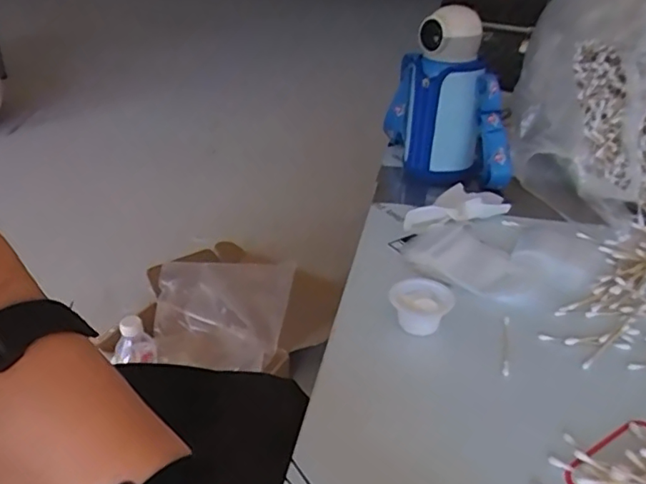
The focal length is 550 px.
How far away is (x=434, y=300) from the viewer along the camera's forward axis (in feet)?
1.54

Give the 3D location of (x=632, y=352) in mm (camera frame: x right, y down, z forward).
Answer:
(251, 89, 446)

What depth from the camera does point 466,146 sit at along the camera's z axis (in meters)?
0.73

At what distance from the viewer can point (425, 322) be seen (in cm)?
45.9

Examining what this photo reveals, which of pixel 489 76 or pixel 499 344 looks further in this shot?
pixel 489 76

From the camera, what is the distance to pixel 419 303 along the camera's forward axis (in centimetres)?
46.8

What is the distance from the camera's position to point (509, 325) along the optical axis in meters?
0.48

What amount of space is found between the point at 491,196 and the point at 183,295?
67.9 centimetres

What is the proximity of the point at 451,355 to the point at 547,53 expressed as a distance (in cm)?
42.5

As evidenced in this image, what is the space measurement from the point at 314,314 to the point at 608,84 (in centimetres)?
92.2

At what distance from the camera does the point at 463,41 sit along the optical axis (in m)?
0.66

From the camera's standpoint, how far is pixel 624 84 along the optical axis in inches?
23.64

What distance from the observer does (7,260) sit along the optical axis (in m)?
0.28

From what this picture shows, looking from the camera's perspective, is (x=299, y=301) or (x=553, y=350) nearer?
(x=553, y=350)

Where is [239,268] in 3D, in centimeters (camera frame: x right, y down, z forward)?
(-17.0, 5.3, 111.6)

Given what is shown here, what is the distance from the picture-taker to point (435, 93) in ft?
2.21

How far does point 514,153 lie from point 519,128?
0.137 feet

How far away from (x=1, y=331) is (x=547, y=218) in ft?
1.81

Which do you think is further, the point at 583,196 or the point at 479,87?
the point at 479,87

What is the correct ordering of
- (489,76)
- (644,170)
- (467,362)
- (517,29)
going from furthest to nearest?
(517,29), (489,76), (644,170), (467,362)

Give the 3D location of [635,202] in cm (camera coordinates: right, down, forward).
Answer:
(34.3, -4.4, 60.5)

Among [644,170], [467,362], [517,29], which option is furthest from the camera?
[517,29]

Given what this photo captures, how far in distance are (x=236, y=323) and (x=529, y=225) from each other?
1.985 ft
